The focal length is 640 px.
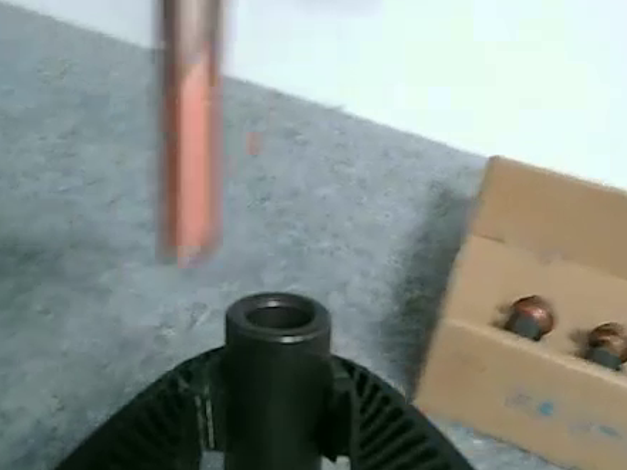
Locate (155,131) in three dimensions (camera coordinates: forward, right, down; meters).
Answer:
(0.425, -0.105, -0.069)

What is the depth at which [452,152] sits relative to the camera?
1.498ft

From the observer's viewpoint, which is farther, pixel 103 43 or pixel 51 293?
pixel 103 43

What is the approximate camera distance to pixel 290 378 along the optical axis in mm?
105

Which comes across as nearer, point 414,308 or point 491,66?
point 414,308

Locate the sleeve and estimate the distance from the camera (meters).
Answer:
[279, 395], 0.105 meters

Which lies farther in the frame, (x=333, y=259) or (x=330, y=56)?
(x=330, y=56)

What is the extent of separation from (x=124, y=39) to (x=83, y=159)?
0.203m

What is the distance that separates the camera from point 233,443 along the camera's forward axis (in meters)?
0.110

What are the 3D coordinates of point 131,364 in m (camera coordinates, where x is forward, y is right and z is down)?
(0.263, -0.075, 0.053)

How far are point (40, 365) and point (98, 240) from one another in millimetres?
85

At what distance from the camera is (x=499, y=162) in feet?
1.151

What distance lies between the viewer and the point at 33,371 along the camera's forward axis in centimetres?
25.4

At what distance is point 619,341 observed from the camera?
0.291 meters

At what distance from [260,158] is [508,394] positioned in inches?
9.15

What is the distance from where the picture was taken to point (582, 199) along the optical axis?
13.62 inches

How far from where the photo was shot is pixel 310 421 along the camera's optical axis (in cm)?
10.9

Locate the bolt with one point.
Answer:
[189, 91]

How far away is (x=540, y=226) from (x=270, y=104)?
8.71 inches
